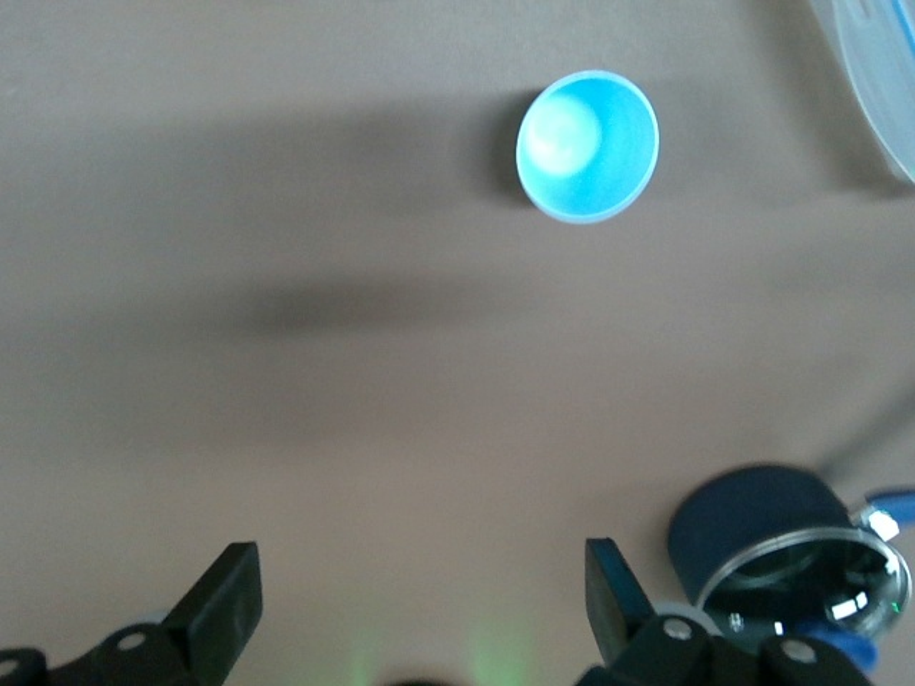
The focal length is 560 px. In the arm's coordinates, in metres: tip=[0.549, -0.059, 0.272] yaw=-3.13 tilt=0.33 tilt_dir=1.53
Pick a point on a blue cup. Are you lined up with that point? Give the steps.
Blue cup: pixel (586, 156)
Going straight down, the gripper lands at: (448, 271)
Gap right in the picture ≈ 0.091 m
Gap up in the picture ≈ 0.082 m
Picture right, in the arm's axes = (cos(yaw), sin(yaw)) = (cos(-3.13), sin(-3.13)) = (-1.000, -0.012)
Picture up, in the arm's axes = (-sin(yaw), cos(yaw)) = (0.012, -1.000)
Move = gap right × picture right + gap up × picture up = 0.091 × (-1.000, -0.012) + 0.082 × (0.012, -1.000) = (-0.090, -0.083) m
Goal = tip + move = (0.549, -0.059) + (-0.090, -0.083) = (0.459, -0.142) m
Distance to move = √((-0.090)² + (-0.083)²) = 0.122 m
Lined up (within 0.02 m)? 0.122 ≥ 0.02, so no
